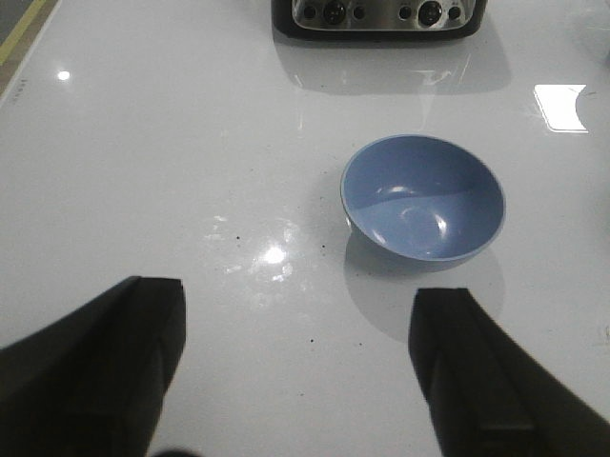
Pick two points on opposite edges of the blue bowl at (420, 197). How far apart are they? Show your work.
Physical size: about 13.3 cm
Opposite edges: (355, 154), (488, 243)
Apparent size = sqrt((488 - 355)^2 + (243 - 154)^2) = 160 px
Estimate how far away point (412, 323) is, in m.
0.111
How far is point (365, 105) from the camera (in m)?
0.538
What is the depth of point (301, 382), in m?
0.349
